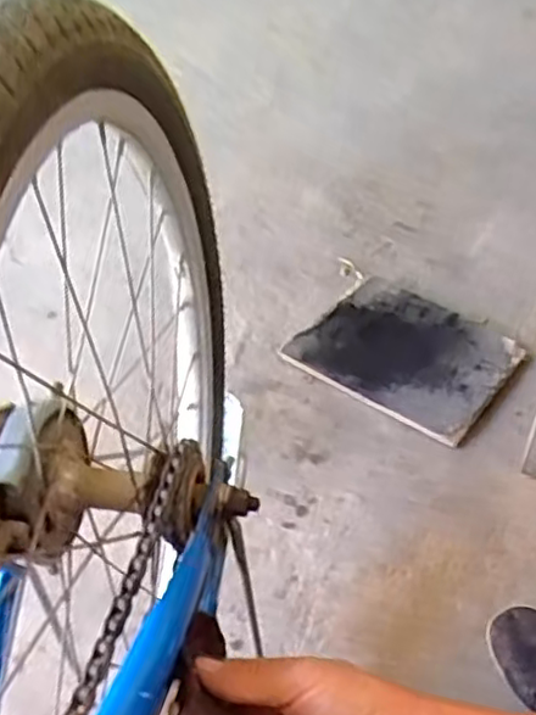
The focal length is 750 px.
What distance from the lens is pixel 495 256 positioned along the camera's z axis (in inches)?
46.81

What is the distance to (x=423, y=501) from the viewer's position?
89.0 centimetres

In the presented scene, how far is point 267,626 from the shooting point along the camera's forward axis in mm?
807

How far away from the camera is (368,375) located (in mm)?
1030

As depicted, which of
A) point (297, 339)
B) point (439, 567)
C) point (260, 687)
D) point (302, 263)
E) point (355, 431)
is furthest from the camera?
point (302, 263)

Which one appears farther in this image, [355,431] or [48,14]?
[355,431]

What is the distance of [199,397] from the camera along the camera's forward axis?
0.648 meters

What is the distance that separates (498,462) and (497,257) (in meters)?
0.403

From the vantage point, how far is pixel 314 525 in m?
0.893

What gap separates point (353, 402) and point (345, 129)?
0.663 m

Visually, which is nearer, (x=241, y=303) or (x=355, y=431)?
(x=355, y=431)

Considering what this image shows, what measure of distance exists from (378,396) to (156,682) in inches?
27.50

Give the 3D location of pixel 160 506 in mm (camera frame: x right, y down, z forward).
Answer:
(-56, 79, 401)

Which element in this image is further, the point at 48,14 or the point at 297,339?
the point at 297,339

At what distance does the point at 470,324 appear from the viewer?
1075mm

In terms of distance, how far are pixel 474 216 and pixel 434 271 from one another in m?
0.122

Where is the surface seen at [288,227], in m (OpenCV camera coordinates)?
(0.041, -0.197, 1.278)

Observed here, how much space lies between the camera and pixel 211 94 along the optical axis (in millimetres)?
1466

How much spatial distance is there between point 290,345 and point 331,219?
0.952 feet

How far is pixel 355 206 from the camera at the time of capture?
129.9 centimetres

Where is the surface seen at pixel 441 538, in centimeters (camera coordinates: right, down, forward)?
(20.5, 21.1, 84.7)

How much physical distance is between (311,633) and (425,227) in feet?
2.470

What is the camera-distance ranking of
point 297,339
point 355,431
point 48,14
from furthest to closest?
1. point 297,339
2. point 355,431
3. point 48,14
